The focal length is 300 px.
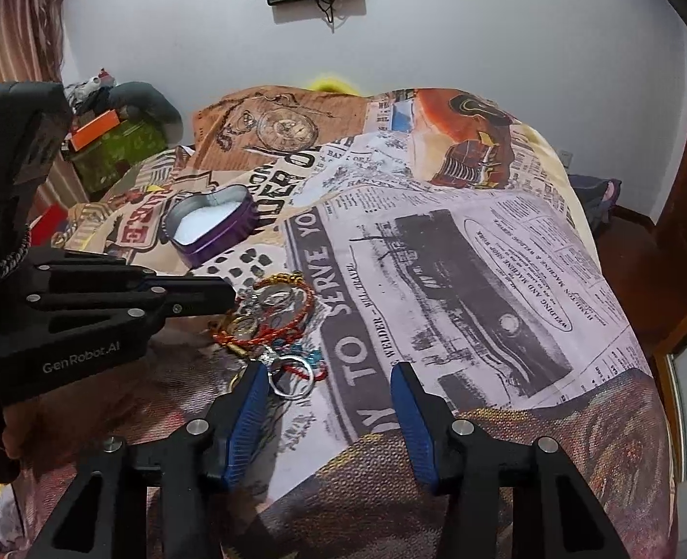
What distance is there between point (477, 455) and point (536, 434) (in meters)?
0.08

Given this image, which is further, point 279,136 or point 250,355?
point 279,136

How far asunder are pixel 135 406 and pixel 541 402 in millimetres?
199

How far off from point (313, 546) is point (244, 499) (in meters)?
0.03

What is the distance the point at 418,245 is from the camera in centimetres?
22.5

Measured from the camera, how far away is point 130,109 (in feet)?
3.60

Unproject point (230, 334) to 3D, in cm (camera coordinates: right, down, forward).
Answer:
(-6.1, 2.9, 15.3)

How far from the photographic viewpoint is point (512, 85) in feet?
3.27

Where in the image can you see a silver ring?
(292, 377)

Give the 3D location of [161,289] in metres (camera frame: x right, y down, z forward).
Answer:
(-0.084, 0.004, 0.121)

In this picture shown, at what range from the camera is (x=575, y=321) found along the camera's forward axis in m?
0.16

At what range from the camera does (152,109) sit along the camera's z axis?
3.918ft

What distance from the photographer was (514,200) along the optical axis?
0.897ft

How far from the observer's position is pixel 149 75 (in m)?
1.16

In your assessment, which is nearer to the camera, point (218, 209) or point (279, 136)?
point (218, 209)

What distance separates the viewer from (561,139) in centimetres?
109.8

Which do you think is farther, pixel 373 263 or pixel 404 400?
pixel 373 263

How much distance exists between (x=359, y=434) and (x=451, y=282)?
129 mm
